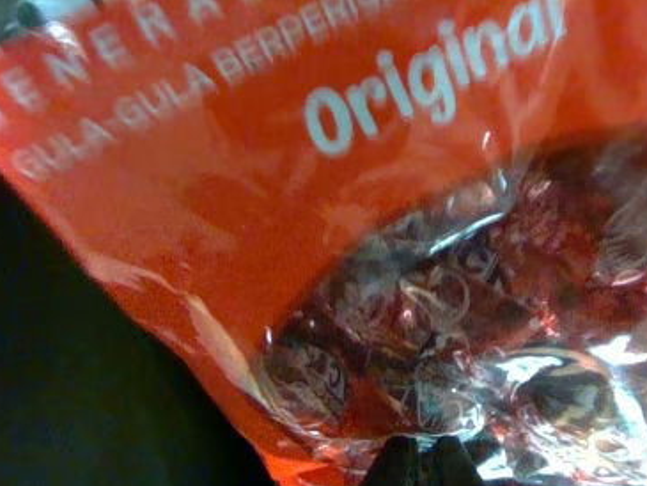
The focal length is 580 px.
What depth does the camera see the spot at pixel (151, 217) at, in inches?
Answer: 2.8in
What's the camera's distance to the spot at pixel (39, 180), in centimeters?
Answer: 6.8cm
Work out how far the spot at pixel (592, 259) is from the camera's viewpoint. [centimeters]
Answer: 7.3cm
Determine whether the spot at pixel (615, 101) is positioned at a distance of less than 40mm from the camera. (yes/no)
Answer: No
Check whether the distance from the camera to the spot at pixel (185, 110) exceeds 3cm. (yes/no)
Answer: Yes
